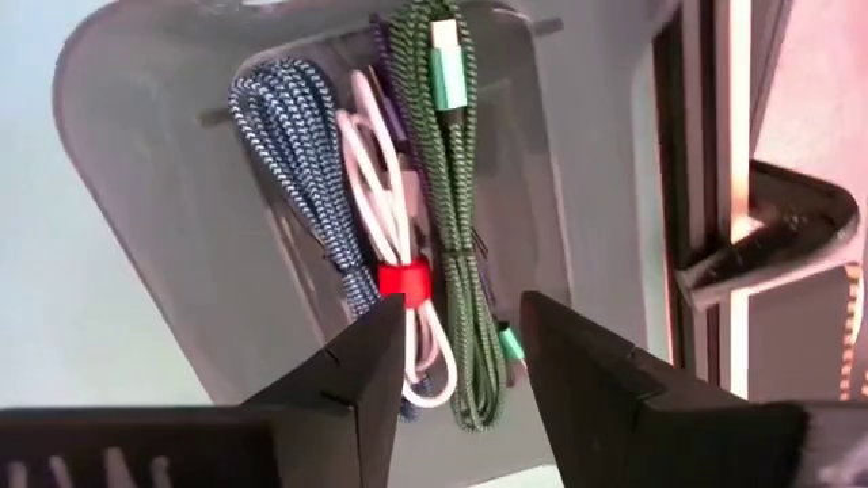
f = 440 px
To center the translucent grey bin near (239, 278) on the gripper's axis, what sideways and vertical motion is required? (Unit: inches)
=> It's 3.7 in left and 1.0 in down in the gripper's frame.
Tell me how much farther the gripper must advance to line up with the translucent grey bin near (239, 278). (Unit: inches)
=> 3.0 in or so.
